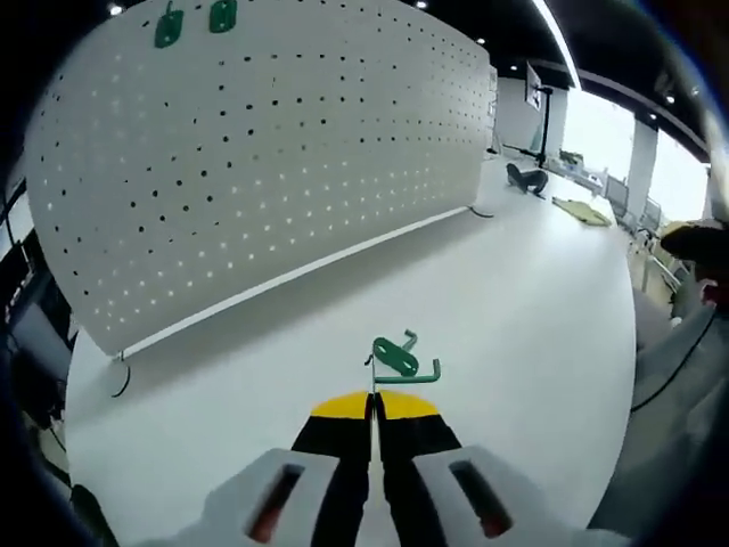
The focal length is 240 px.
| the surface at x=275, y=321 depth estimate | 9.3 inches |
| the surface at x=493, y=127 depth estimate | 148.5 inches |
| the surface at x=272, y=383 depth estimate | 7.1 inches |
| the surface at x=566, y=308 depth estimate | 9.5 inches |
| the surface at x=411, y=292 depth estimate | 10.7 inches |
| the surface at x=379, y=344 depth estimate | 7.7 inches |
